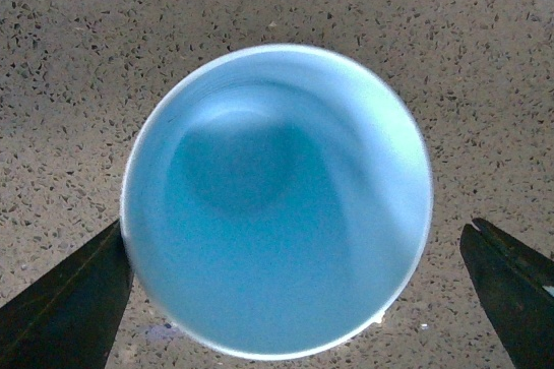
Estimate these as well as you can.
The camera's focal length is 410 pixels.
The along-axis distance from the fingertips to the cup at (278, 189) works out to 6 cm.
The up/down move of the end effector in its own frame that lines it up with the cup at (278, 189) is 3 cm down.
